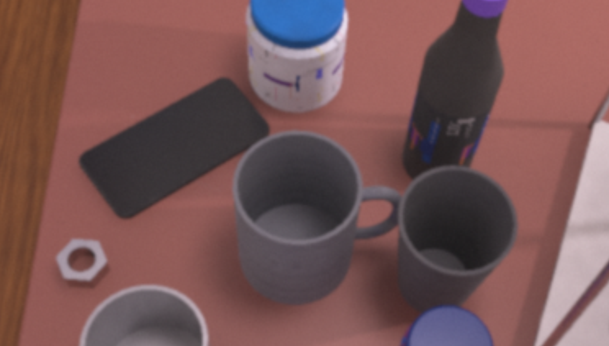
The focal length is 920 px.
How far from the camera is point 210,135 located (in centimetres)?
78.4

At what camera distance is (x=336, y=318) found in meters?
0.716

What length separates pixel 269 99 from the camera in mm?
795

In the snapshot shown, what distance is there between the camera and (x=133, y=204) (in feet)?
2.466

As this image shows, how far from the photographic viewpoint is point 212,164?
0.771 m

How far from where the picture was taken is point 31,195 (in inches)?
61.95

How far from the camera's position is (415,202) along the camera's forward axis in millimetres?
666
